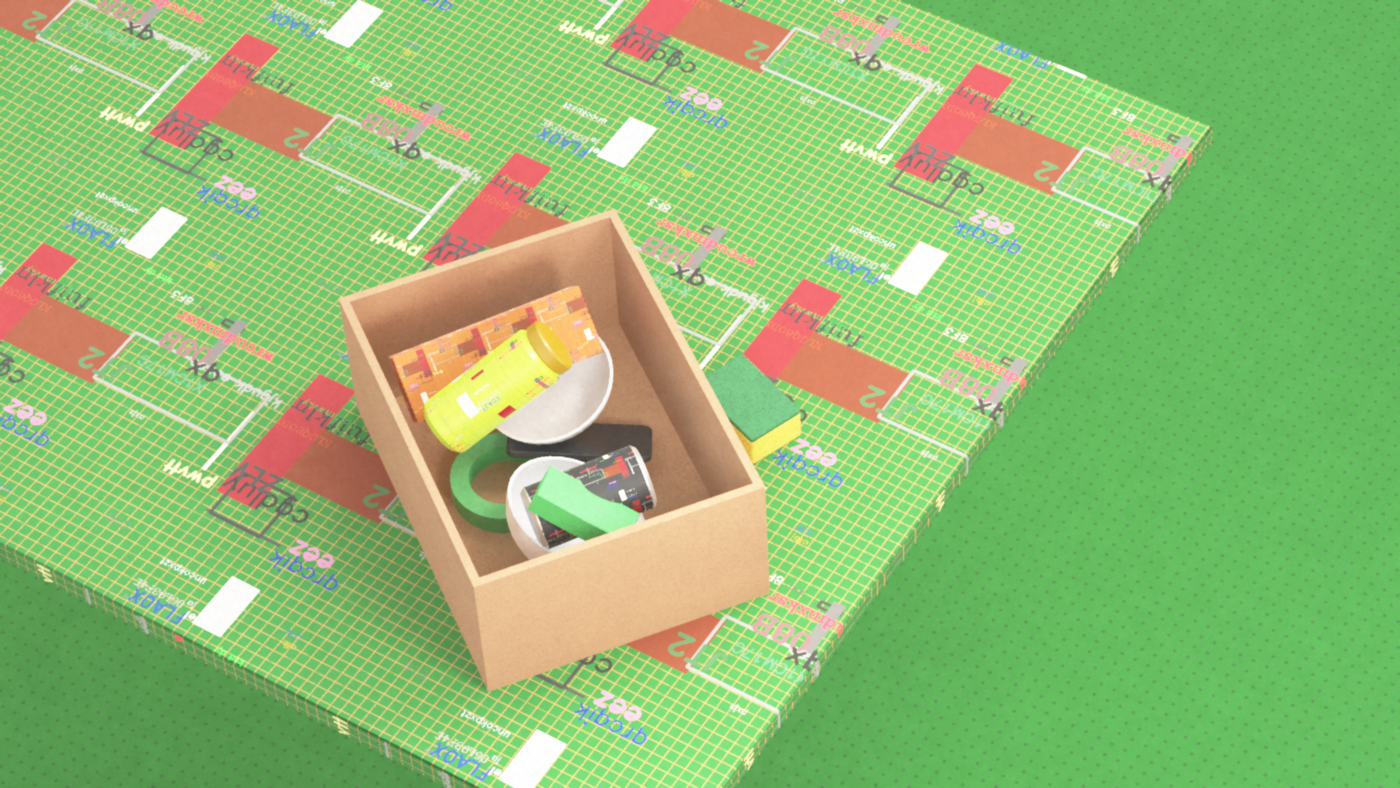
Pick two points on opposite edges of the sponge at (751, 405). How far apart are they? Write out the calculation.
True size ≈ 6.1 cm
Opposite edges: (729, 419), (778, 390)
Apparent size = √((778 - 729)² + (419 - 390)²) = 57 px
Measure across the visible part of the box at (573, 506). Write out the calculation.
True size ≈ 8.7 cm
Opposite edges: (538, 487), (616, 530)
Apparent size = √((616 - 538)² + (530 - 487)²) = 89 px
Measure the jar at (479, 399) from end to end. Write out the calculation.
True size ≈ 15.4 cm
Opposite edges: (435, 434), (559, 339)
Apparent size = √((559 - 435)² + (434 - 339)²) = 156 px
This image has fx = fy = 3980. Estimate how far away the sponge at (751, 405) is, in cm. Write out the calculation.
Distance from the camera = focal length · true size / apparent size = 3980 · 6.1 / 57 = 425.9 cm
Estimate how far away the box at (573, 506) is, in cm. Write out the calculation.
Distance from the camera = focal length · true size / apparent size = 3980 · 8.7 / 89 = 389.1 cm
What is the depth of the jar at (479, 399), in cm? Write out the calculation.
Distance from the camera = focal length · true size / apparent size = 3980 · 15.4 / 156 = 392.9 cm
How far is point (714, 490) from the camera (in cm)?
402.3
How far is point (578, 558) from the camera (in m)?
3.810
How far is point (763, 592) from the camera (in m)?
3.968
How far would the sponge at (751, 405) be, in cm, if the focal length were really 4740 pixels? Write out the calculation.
Distance from the camera = focal length · true size / apparent size = 4740 · 6.1 / 57 = 507.3 cm
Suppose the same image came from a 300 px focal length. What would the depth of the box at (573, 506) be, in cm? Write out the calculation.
Distance from the camera = focal length · true size / apparent size = 300 · 8.7 / 89 = 29.3 cm
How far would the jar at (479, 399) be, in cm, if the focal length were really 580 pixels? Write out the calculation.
Distance from the camera = focal length · true size / apparent size = 580 · 15.4 / 156 = 57.3 cm
